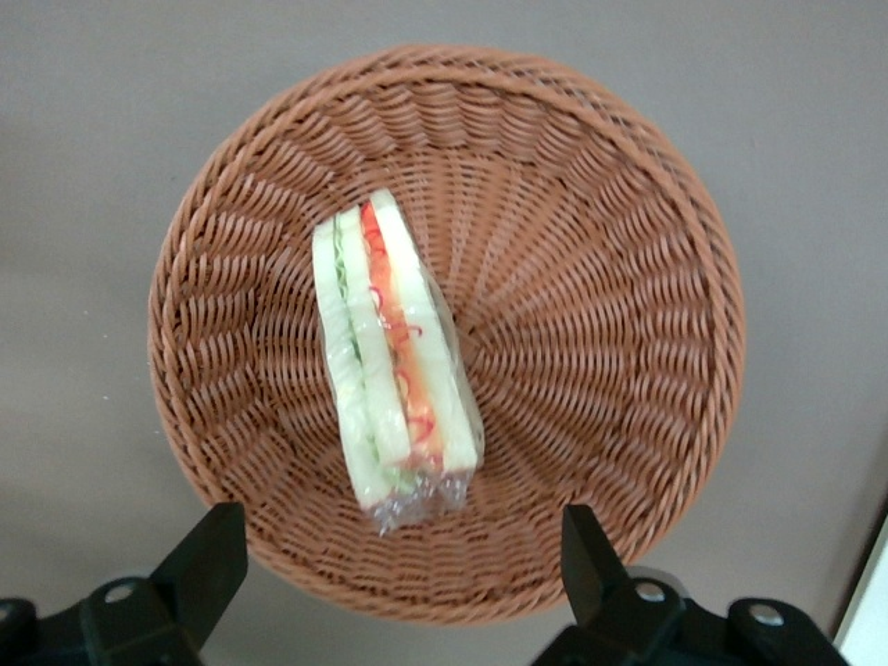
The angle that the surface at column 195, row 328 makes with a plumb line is 31 degrees.
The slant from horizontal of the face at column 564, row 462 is 2 degrees.
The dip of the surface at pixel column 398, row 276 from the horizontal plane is 41 degrees.
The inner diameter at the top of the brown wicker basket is 10.7 inches.
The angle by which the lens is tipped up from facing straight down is 11 degrees.
